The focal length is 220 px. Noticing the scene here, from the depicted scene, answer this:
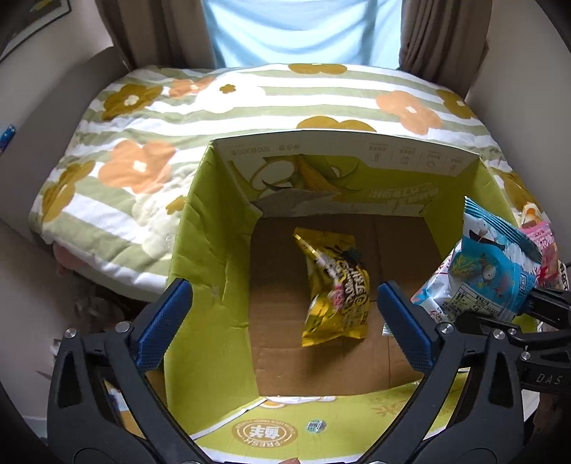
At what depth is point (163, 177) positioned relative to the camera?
563 mm

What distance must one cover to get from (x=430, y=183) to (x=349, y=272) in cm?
15.1

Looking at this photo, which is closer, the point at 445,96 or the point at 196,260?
the point at 196,260

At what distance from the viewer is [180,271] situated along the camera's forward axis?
13.3cm

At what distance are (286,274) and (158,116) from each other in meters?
0.792

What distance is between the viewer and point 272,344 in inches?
8.05

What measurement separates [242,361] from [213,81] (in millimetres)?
1014

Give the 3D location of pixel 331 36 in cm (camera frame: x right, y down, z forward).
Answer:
(26.4, -104.0, 92.5)

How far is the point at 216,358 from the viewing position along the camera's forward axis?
0.481 feet

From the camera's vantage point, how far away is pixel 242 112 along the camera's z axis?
2.271ft

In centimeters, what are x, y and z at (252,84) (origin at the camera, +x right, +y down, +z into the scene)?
(-13.4, -54.1, 76.9)

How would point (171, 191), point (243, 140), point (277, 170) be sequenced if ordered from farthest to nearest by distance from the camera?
1. point (171, 191)
2. point (277, 170)
3. point (243, 140)

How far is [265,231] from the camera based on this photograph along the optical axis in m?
0.271

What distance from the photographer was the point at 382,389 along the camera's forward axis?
170 millimetres

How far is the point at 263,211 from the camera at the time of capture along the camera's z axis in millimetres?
275

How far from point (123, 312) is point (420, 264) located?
1.096 metres

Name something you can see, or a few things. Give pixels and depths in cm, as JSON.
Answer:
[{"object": "flowered striped quilt", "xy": [142, 125], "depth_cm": 63.8}, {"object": "green cardboard box", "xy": [200, 250], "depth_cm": 16.3}, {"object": "yellow snack bag", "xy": [335, 289], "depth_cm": 18.1}]
